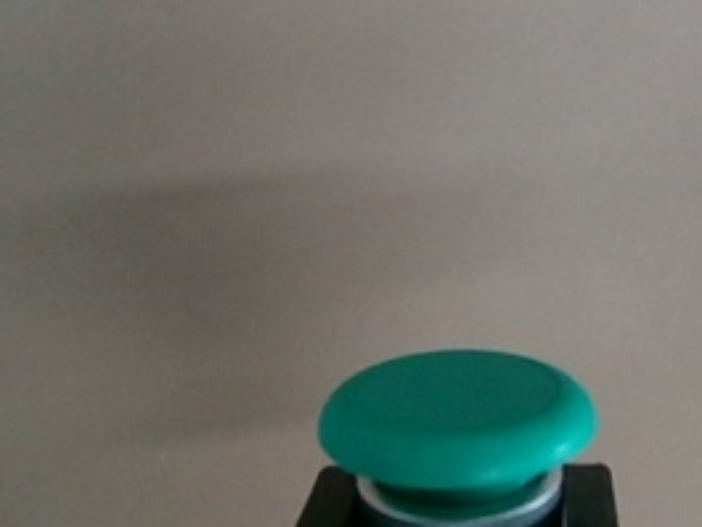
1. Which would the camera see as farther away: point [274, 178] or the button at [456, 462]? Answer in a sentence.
Comparing how far point [274, 178] and the button at [456, 462] are from the camera, the farther is point [274, 178].
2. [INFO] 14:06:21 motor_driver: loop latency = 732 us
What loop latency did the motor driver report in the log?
The motor driver reported a loop latency of 732 us.
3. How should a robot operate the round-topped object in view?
Press down on its top
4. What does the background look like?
It is a plain, greyish-beige surface with a soft shadow across it.
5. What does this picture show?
A rounded green mushroom-style button with a metallic collar sits between two black parts at the bottom of the view, in front of a plain greyish-beige surface.
